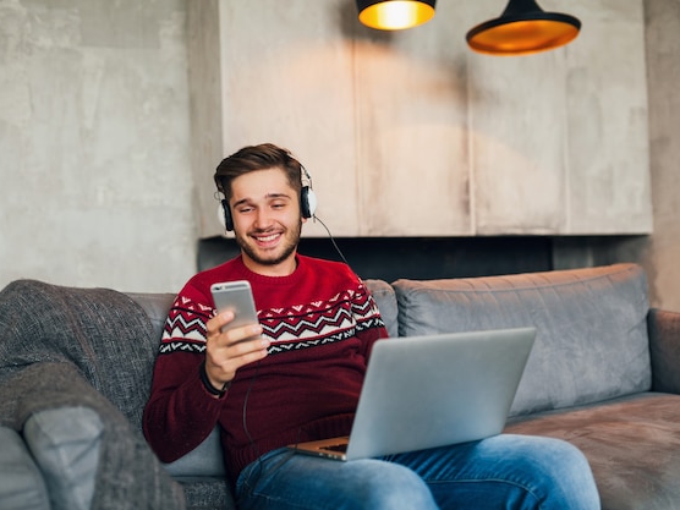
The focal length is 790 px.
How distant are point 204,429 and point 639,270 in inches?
73.0

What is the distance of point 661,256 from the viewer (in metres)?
3.93

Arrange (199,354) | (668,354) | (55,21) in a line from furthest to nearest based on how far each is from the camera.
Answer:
(55,21) → (668,354) → (199,354)

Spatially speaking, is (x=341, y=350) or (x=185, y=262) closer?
(x=341, y=350)

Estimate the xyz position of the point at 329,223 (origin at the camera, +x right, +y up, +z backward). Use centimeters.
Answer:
(-4, 13, -322)

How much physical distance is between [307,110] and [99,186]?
904 mm

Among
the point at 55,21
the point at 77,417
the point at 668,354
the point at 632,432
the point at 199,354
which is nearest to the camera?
the point at 77,417

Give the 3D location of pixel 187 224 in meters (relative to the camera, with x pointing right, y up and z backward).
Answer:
(-0.65, 0.13, -3.35)

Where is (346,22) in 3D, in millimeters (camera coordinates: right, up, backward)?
(28, 972, -3292)

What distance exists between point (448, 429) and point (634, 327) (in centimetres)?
144

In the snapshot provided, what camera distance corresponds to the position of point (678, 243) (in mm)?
3839

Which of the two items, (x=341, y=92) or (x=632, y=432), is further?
(x=341, y=92)

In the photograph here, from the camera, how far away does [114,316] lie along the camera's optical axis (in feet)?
5.99

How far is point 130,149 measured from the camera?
326 centimetres

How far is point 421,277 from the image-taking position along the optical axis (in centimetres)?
389

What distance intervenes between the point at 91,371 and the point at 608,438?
129 cm

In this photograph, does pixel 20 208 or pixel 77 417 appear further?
pixel 20 208

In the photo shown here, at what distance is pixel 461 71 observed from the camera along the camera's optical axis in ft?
11.6

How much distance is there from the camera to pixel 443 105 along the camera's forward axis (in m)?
3.48

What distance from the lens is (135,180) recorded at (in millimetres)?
3261

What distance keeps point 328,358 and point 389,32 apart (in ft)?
6.47

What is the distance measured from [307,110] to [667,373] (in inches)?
65.6

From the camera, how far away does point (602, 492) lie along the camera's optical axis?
171cm
